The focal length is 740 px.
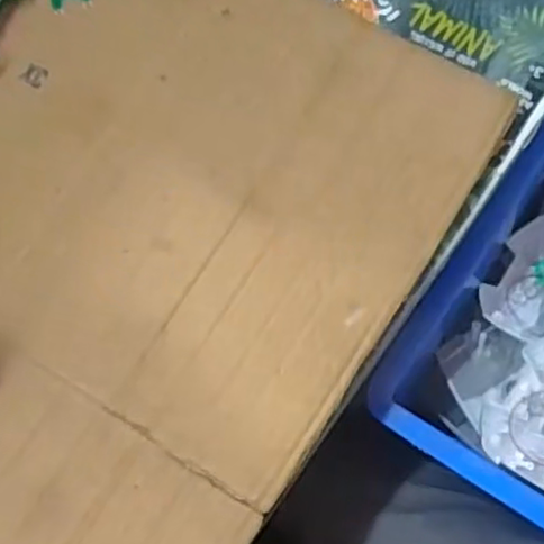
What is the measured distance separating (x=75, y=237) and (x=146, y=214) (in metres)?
0.042

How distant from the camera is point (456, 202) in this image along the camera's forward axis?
0.404m

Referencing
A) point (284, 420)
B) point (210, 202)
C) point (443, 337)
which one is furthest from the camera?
point (443, 337)

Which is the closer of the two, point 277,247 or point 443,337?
point 277,247

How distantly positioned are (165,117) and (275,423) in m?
0.191

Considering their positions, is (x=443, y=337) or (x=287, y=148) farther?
(x=443, y=337)

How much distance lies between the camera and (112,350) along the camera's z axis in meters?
0.428

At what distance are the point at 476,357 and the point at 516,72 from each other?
19.7 centimetres

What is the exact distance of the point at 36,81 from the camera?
1.602 ft

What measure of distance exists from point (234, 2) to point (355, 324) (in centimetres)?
21.0

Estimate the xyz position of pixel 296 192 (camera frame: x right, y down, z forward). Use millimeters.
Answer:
(16, -43, 433)

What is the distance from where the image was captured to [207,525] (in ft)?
1.259

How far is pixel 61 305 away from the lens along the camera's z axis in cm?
44.3

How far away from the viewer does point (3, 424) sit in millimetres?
427

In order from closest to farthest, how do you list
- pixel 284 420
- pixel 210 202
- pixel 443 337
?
pixel 284 420 → pixel 210 202 → pixel 443 337

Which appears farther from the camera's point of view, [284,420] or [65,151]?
[65,151]

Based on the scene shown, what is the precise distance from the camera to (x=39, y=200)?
0.461m

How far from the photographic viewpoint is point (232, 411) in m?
0.399

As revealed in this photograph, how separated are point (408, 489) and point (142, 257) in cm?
24.1

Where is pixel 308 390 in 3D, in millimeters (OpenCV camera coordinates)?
(20, 64, 393)

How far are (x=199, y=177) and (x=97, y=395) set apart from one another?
0.443 feet

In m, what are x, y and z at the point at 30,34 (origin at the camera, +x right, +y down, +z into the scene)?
(-0.136, -0.136, 0.497)

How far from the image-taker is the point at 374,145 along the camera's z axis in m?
0.426
